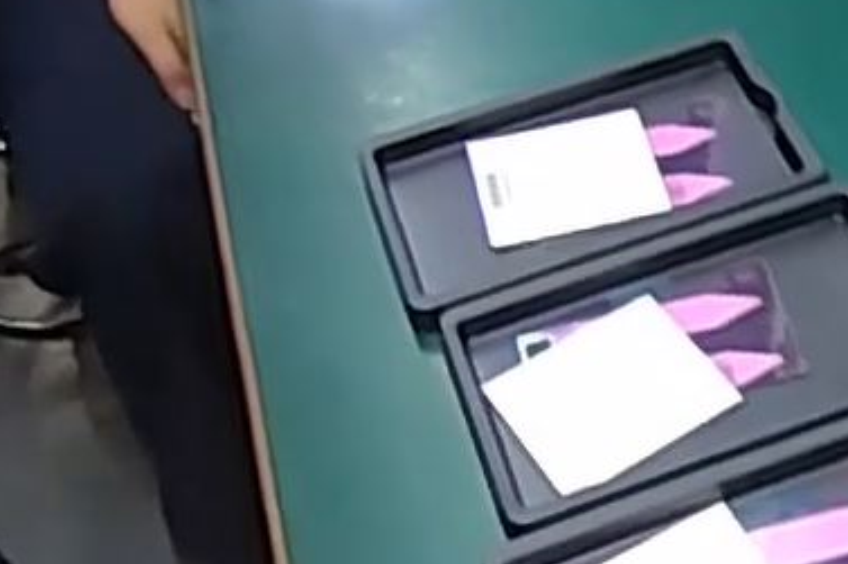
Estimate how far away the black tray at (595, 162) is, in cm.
57.9
